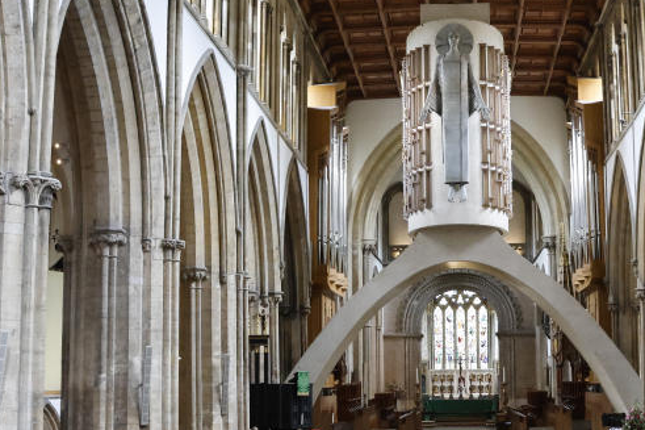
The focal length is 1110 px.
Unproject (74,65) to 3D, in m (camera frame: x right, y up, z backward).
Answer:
(-3.33, 2.03, -15.24)

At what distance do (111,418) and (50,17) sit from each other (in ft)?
18.9

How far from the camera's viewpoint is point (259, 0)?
24.1m

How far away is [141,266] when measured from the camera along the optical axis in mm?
15846

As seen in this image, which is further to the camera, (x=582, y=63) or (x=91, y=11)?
(x=582, y=63)

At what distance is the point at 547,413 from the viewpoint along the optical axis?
30.8 metres

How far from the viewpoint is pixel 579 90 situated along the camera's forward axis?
28880 millimetres

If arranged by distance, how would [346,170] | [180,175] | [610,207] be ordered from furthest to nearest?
[346,170] > [610,207] > [180,175]

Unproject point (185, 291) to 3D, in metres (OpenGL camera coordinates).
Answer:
(-2.33, -1.31, -19.42)

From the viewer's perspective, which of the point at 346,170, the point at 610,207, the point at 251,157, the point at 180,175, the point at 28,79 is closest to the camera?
the point at 28,79

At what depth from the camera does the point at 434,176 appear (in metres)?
24.9

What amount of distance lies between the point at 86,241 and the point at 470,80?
37.8 feet

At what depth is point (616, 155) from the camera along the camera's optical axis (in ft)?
91.2

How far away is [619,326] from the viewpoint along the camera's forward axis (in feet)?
92.8

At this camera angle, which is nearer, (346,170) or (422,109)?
(422,109)

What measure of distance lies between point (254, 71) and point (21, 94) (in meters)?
11.9

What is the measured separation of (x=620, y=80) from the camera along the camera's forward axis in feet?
89.5

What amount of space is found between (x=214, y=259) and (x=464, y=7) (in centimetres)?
962

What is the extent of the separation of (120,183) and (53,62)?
3.82 metres

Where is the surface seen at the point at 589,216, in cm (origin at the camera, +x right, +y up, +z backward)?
(752, -4, -3069)

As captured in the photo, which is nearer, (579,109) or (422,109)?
(422,109)

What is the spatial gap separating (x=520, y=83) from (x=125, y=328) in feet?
75.8

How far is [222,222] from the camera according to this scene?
798 inches
